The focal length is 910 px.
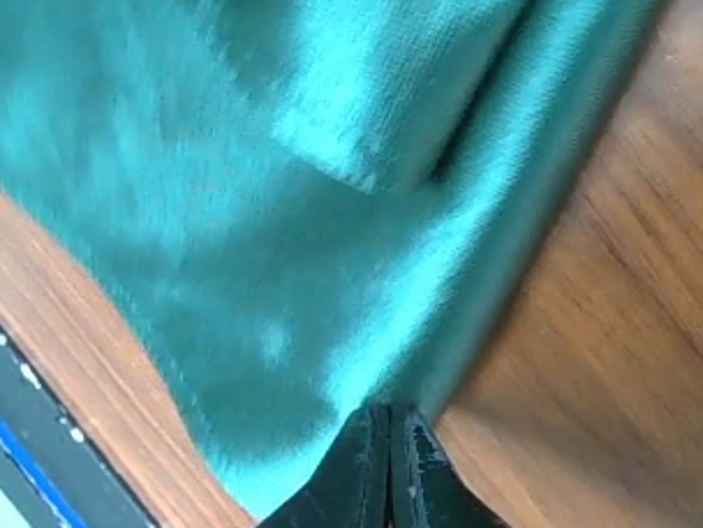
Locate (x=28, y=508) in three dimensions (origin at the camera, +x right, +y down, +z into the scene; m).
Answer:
(-0.130, 0.099, 0.368)

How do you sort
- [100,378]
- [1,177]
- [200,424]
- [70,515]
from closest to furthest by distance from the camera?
[200,424] → [1,177] → [100,378] → [70,515]

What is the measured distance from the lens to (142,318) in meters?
0.202

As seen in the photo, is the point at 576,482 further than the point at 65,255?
No

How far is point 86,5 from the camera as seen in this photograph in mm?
162

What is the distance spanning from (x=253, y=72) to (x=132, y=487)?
0.636 ft

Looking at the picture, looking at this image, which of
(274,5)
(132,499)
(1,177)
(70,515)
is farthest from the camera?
(70,515)

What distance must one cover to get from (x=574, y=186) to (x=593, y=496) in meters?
0.056

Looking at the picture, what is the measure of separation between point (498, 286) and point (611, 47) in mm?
40

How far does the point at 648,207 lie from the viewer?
0.359ft

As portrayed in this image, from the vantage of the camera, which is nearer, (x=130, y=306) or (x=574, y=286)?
(x=574, y=286)

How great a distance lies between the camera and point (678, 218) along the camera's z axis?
10.7 centimetres

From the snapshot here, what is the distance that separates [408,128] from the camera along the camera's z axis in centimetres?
11.4

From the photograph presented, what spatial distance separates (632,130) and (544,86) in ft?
0.039

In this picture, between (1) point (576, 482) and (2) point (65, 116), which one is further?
(2) point (65, 116)

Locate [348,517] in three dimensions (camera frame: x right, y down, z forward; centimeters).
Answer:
(0.0, 2.7, 9.5)

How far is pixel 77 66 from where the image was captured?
0.174 meters

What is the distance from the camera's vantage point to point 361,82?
11.4 centimetres

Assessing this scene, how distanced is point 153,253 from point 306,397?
0.045 metres

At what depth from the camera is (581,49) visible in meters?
0.100

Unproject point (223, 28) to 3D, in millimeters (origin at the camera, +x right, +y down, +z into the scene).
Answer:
(-18, -34, 134)

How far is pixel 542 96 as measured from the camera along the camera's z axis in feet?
0.345

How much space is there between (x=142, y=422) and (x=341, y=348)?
12.4 cm
